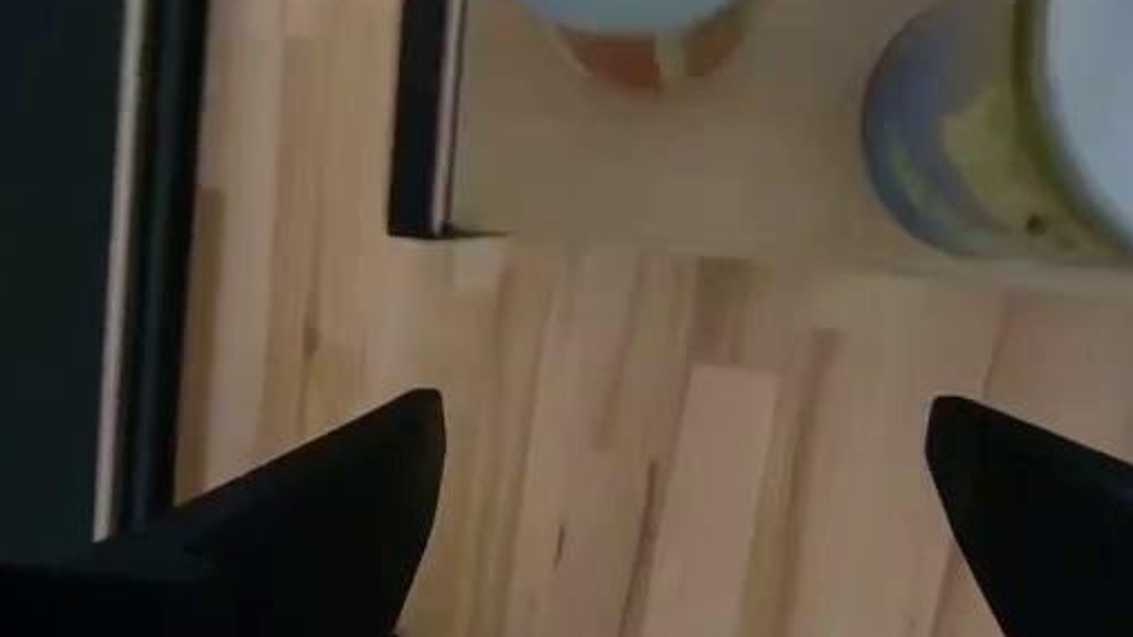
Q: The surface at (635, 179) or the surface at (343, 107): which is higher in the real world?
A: It's the surface at (635, 179).
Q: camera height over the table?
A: It's 34.2 centimetres up.
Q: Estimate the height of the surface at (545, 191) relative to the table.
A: It's 14.7 centimetres up.
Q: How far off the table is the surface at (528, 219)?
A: It's 14.7 centimetres up.
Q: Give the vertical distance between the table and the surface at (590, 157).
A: Its height is 14.6 centimetres.
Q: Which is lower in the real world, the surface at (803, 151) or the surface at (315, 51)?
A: The surface at (315, 51) is lower.
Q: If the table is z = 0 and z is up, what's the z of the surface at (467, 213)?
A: Its height is 14.8 centimetres.
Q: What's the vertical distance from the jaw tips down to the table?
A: The drop is 23.5 centimetres.
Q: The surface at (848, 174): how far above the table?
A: Its height is 14.6 centimetres.
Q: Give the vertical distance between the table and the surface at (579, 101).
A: Its height is 14.7 centimetres.
